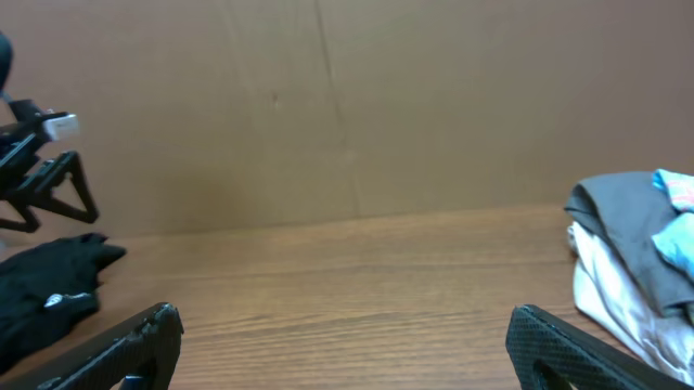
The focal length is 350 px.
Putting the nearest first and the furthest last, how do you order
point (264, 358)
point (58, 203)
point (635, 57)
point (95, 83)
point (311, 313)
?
point (58, 203), point (264, 358), point (311, 313), point (635, 57), point (95, 83)

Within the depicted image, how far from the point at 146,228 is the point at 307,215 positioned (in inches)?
14.40

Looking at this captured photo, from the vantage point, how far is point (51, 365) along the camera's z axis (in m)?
0.06

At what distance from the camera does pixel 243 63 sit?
56.2cm

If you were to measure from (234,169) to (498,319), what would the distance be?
1.630ft

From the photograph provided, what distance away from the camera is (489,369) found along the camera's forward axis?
1.080ft

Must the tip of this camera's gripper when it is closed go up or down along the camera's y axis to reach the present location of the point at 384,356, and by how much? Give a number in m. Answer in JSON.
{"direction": "down", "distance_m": 0.135}

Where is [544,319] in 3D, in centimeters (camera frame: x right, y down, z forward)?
(4.6, 2.9, 8.0)

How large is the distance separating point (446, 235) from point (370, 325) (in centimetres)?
21.7

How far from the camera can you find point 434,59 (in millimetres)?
523

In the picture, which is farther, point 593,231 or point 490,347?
point 593,231

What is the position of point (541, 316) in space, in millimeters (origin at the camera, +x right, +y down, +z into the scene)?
(46, 29, 82)

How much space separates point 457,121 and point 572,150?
0.612 feet

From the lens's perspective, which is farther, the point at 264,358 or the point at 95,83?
the point at 95,83

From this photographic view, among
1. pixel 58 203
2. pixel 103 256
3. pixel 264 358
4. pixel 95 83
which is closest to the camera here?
pixel 58 203

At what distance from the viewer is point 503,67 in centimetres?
51.5

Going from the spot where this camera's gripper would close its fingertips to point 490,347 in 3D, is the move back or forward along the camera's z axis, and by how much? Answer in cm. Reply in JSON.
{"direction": "forward", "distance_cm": 25.8}

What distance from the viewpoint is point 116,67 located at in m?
0.59

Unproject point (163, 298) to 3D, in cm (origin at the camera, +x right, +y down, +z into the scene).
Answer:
(-27.8, 16.1, 53.7)

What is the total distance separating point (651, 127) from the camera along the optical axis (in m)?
0.52

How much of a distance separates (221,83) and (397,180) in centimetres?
33.9

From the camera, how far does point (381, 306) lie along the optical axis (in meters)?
0.44

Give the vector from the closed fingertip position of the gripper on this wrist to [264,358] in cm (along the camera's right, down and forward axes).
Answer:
(-8.9, 14.9, 29.7)

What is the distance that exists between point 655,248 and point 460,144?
12.35 inches

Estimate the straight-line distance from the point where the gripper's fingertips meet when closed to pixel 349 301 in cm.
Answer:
37.6

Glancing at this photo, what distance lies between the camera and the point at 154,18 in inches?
21.53

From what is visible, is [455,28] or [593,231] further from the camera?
[455,28]
